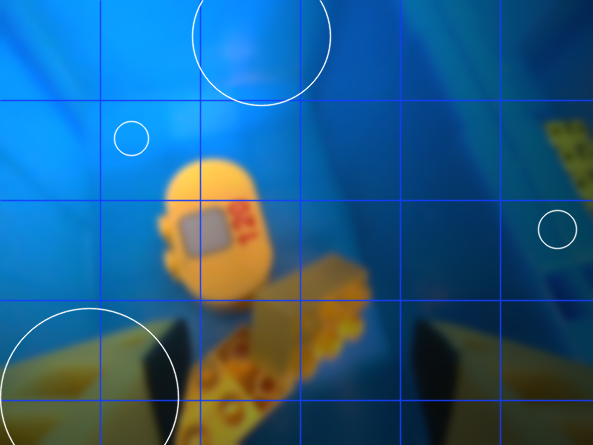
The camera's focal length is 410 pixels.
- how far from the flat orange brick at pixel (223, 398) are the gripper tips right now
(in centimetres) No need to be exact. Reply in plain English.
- I'd put it at 8cm.
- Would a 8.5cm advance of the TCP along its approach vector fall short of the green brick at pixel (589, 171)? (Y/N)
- Y.
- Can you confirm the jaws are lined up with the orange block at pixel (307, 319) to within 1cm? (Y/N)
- N.
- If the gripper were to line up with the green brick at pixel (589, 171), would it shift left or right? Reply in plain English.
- Looks like right.
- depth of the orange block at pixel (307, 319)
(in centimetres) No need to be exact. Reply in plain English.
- About 13cm.
